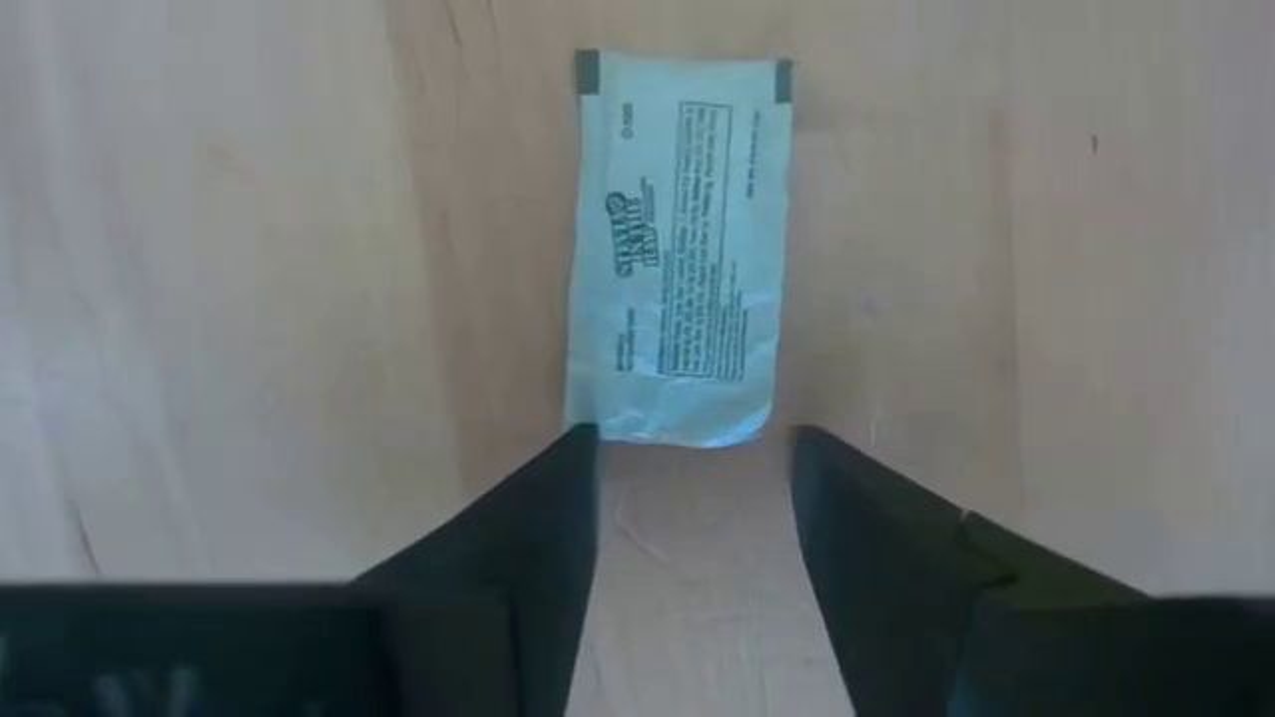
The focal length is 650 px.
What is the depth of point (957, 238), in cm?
10.1
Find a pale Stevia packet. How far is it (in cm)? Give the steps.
Location: (684, 120)
Edges: (667, 443), (685, 63)
Span in pixels = √((685 - 667)² + (443 - 63)²) = 380 px
Actual span ≈ 5.8 cm
Depth = focal length · actual span / span in pixels = 650 · 5.8 / 380 = 9.9 cm
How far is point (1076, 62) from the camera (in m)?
0.096
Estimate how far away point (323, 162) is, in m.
0.100
